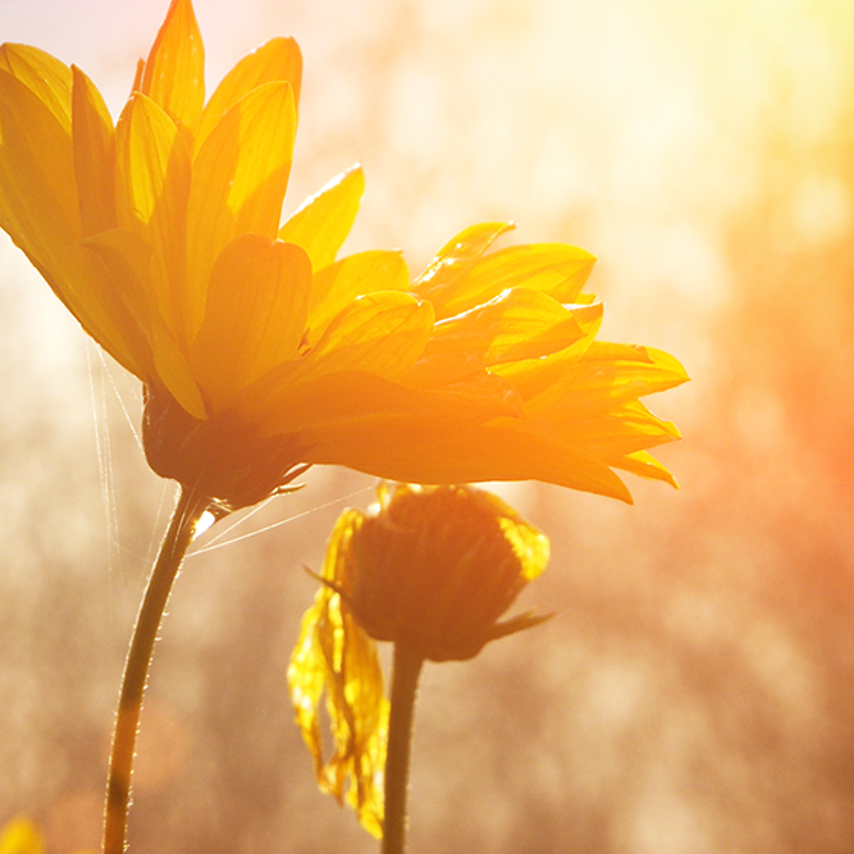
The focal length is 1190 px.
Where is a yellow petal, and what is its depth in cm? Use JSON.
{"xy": [343, 694], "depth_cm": 13.7}
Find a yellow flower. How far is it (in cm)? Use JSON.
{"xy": [410, 606], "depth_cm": 12.6}
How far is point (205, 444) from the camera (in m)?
0.108
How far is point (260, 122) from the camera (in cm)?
10.6
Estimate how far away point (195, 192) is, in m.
0.105
